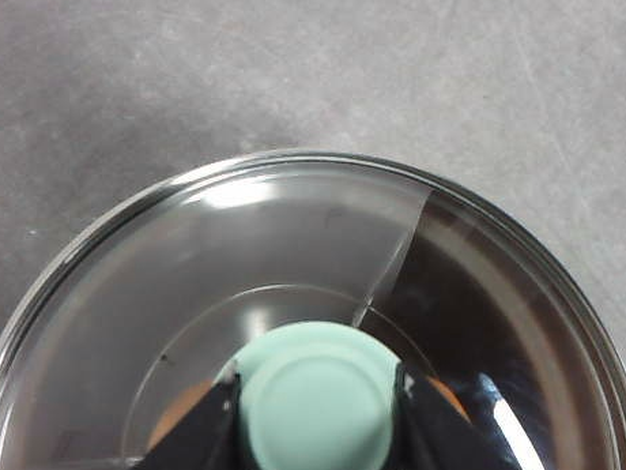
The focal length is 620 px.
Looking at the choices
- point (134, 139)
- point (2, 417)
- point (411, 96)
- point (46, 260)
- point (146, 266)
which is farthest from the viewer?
point (411, 96)

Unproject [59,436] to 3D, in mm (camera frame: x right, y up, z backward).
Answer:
(-64, -51, -157)

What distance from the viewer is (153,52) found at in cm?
35.4

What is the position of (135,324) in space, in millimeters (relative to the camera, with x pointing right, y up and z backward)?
(-50, -25, -174)

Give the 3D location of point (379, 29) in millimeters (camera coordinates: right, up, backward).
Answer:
(40, 123, -372)

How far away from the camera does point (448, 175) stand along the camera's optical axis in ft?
1.117

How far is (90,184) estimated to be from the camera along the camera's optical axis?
1.059 ft

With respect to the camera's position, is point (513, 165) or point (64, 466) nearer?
point (64, 466)

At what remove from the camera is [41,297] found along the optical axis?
0.512 feet

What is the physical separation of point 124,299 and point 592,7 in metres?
0.355

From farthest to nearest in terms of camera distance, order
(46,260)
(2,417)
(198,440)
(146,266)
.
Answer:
(46,260)
(146,266)
(2,417)
(198,440)

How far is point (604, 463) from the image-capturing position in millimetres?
152

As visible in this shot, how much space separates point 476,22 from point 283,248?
0.258 m

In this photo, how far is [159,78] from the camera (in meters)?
0.348

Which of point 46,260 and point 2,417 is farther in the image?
point 46,260

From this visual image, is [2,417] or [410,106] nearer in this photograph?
[2,417]

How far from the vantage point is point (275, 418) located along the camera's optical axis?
4.16 inches

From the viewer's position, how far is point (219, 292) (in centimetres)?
18.8

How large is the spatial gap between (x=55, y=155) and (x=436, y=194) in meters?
0.228

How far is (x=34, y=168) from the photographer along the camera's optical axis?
324mm

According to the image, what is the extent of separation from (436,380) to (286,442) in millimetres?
80

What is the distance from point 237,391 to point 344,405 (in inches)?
0.78

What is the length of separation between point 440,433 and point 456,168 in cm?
26.6
